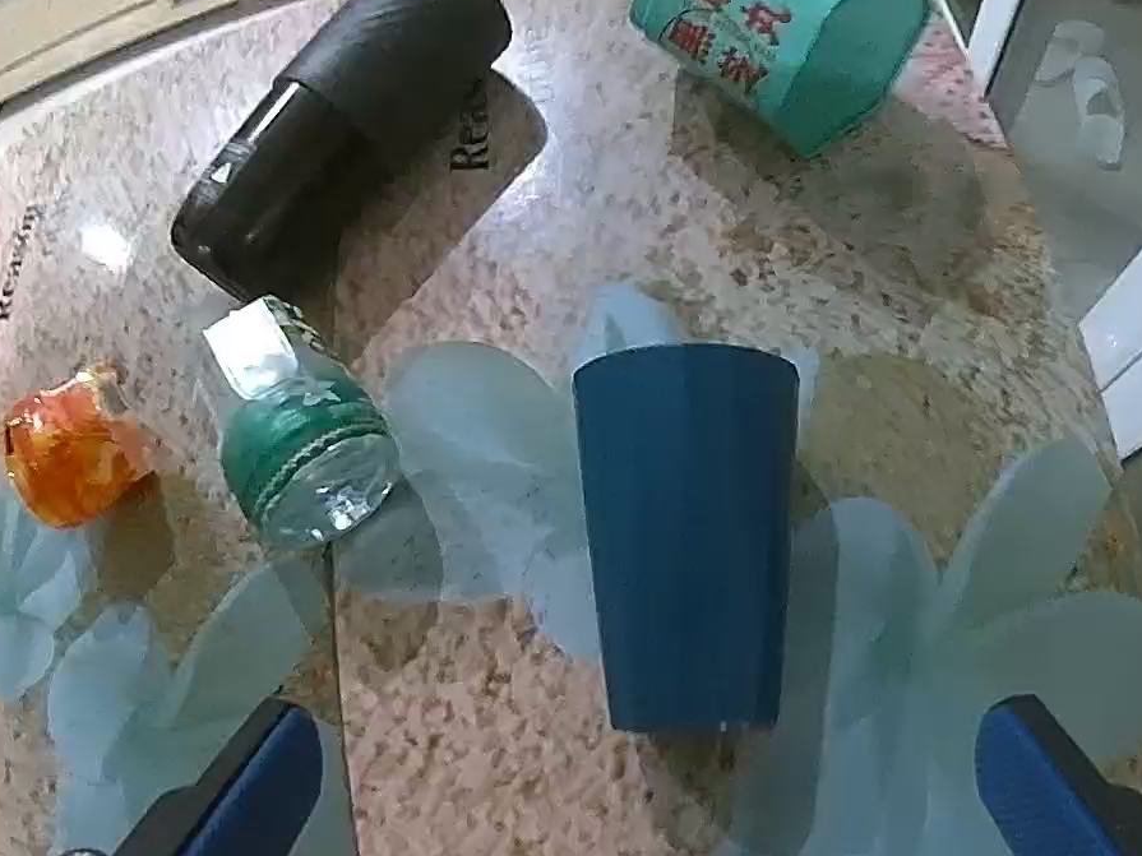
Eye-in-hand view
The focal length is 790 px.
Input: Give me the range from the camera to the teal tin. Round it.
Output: 24 cm
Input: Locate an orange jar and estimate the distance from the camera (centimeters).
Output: (74, 442), 25 cm
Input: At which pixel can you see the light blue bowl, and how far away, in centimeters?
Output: No light blue bowl visible
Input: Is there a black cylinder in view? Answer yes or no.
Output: Yes
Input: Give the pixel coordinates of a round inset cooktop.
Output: No round inset cooktop in view
